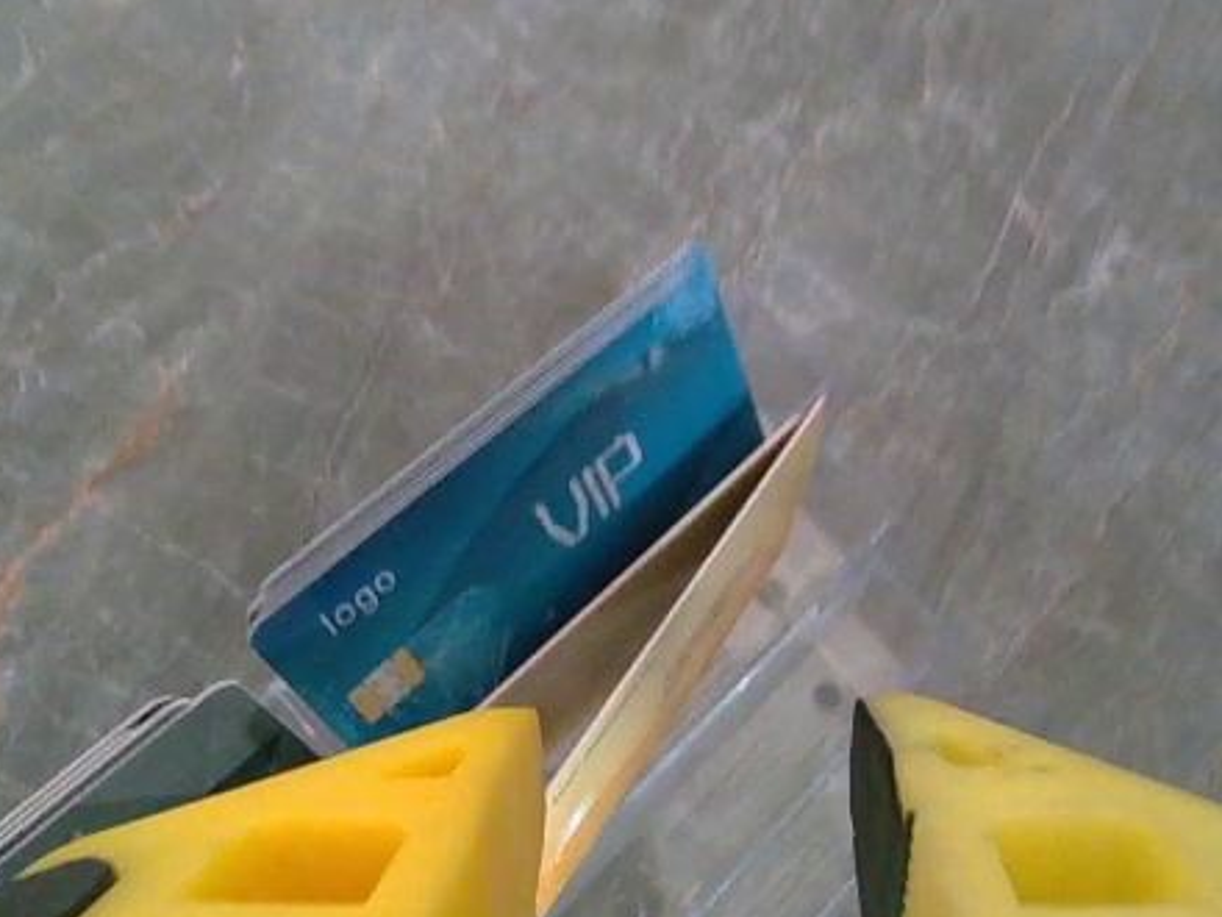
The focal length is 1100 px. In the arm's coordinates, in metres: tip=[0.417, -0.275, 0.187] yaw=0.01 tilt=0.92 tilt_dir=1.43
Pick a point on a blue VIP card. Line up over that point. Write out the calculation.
Blue VIP card: at (392, 623)
Where the gripper would land: (601, 808)
Gap right in the picture ≈ -0.032 m
Gap up in the picture ≈ 0.024 m
Picture right, in the arm's axes = (cos(yaw), sin(yaw)) = (cos(0.01), sin(0.01)) = (1.000, 0.010)
Picture up, in the arm's axes = (-sin(yaw), cos(yaw)) = (-0.010, 1.000)
Move = gap right · picture right + gap up · picture up = -0.032 · (1.000, 0.010) + 0.024 · (-0.010, 1.000) = (-0.032, 0.024) m
Target = tip + move = (0.417, -0.275) + (-0.032, 0.024) = (0.385, -0.251) m
Distance to move = √((-0.032)² + 0.024²) = 0.040 m
Lined up before moving (within 0.02 m)? 0.040 ≥ 0.02, so no
